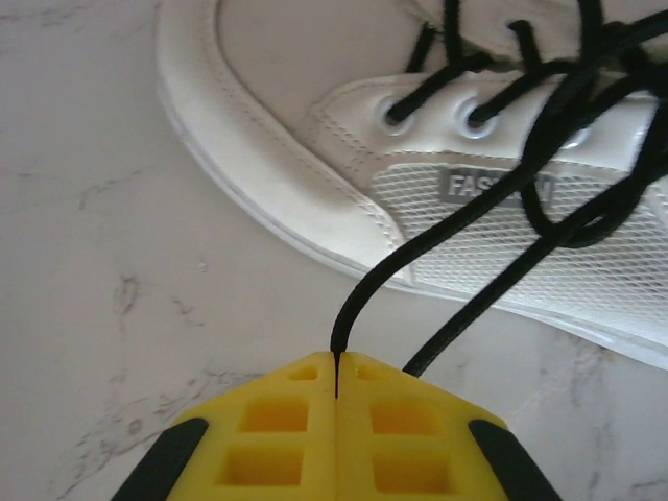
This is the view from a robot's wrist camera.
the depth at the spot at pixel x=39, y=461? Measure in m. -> 0.132 m
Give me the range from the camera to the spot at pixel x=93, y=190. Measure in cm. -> 14.5 cm
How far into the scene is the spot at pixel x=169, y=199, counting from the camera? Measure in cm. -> 14.6 cm
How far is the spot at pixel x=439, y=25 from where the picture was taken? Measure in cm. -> 10.0 cm
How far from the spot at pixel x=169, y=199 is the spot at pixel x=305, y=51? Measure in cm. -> 7.4 cm
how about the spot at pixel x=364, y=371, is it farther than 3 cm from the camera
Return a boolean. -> true
